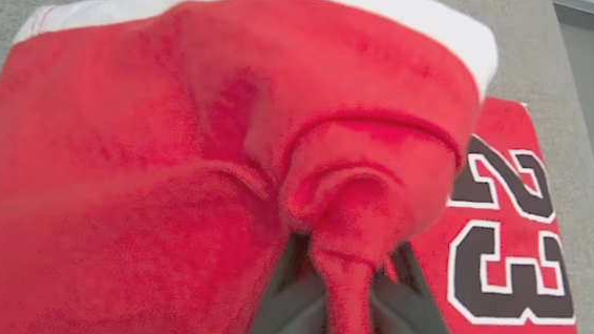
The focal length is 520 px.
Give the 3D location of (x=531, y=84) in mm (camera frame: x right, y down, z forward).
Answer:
(137, -49, 292)

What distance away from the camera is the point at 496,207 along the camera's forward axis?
22.7 centimetres

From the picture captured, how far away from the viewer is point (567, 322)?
0.220 meters

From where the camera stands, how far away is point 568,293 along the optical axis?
0.741ft

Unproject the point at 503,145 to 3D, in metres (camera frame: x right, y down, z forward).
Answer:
(0.103, -0.011, 0.250)

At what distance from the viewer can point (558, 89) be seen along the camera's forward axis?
0.298 meters

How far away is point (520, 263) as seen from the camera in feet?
0.725

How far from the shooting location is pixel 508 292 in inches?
8.44

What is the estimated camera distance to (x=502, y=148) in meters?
0.249

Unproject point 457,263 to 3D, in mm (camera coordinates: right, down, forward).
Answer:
(68, 40, 212)

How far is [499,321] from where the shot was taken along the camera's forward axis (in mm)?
209

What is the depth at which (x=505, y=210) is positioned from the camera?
22.9 centimetres
